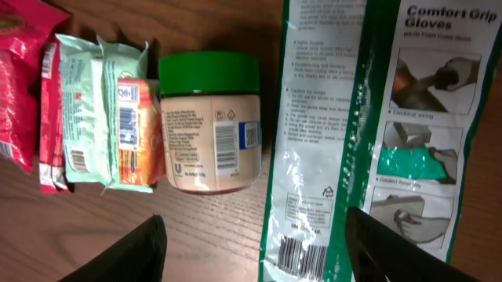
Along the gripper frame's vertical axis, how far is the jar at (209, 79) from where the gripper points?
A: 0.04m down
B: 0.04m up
B
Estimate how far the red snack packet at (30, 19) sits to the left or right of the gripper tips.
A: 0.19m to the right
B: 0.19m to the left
B
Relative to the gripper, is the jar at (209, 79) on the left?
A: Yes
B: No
A
